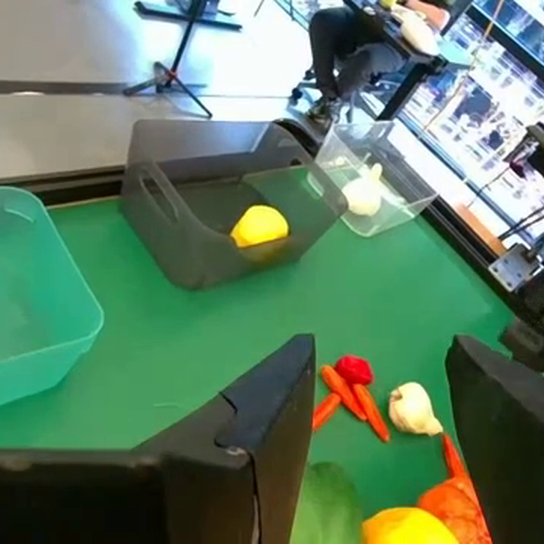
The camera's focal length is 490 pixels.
[request] Is the yellow lemon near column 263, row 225 left or right of the fingertips from this viewpoint?
[reply] Left.
[request] in this photo, which way does the yellow lemon have to slide to end up at the red pepper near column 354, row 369: right or left?
[reply] Right.
[request] On screen, is the yellow lemon positioned down or up compared with the red pepper?
[reply] Up.
[request] Is advancing the gripper 15 inches enough to take its fingertips past the red pepper? Write 1 for yes and 0 for no.
[reply] 1
